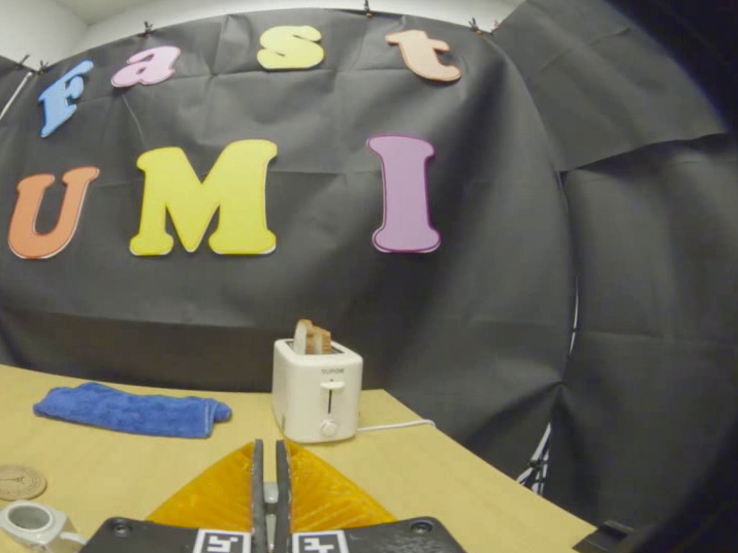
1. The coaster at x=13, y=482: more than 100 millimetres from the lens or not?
Yes.
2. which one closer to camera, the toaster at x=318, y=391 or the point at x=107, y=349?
toaster at x=318, y=391
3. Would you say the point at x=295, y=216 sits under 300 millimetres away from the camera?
No.
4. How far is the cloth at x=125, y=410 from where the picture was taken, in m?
0.437
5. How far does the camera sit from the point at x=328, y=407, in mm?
477
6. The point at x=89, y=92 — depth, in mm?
647
